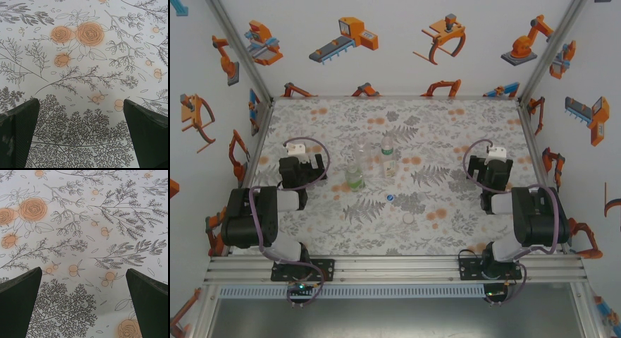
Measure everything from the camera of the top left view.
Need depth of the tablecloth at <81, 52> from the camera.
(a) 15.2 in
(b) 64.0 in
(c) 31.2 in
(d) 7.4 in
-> d
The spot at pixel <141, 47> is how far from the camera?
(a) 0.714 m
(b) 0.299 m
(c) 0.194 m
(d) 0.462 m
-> c
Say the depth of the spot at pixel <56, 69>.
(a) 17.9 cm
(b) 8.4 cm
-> a
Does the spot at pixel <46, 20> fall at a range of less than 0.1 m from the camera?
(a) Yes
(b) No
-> b
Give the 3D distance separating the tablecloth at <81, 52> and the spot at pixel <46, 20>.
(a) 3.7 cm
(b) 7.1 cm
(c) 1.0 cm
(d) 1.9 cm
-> b
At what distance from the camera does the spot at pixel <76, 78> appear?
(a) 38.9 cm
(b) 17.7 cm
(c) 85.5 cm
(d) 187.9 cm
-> b
